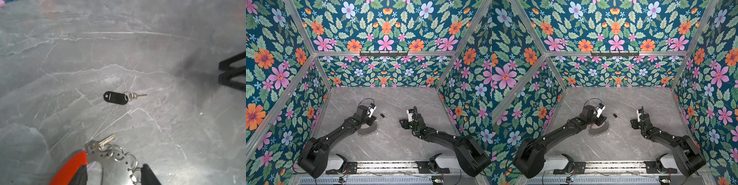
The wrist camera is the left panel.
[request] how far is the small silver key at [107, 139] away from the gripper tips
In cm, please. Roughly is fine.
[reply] 12
